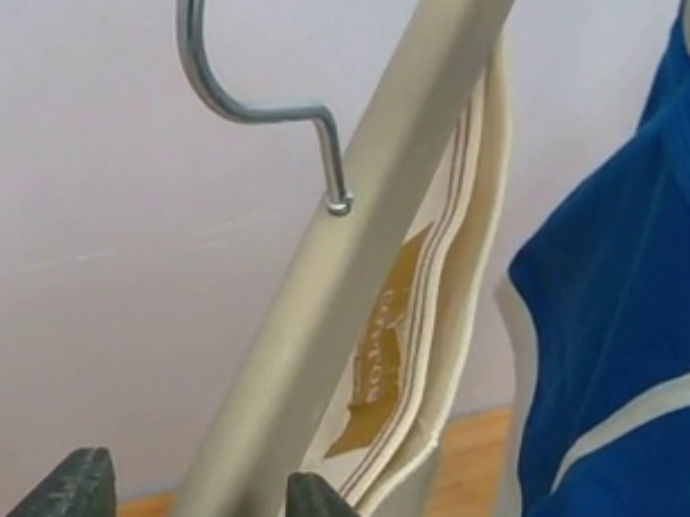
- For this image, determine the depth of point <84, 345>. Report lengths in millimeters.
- Looks like 564 millimeters.
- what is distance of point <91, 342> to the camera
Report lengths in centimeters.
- Depth: 56.4 centimeters.
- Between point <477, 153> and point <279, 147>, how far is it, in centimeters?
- Just about 34.7 centimeters.
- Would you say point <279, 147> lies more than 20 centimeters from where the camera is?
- Yep.
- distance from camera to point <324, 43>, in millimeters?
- 497 millimeters from the camera.
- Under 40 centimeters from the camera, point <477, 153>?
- Yep.
